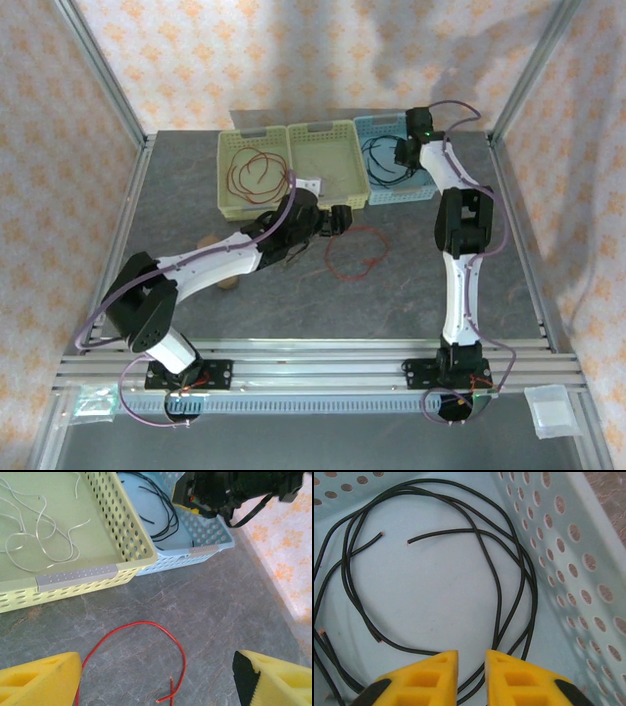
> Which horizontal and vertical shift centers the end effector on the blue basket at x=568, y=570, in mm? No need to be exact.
right 53 and up 35
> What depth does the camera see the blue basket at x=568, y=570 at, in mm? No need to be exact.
105
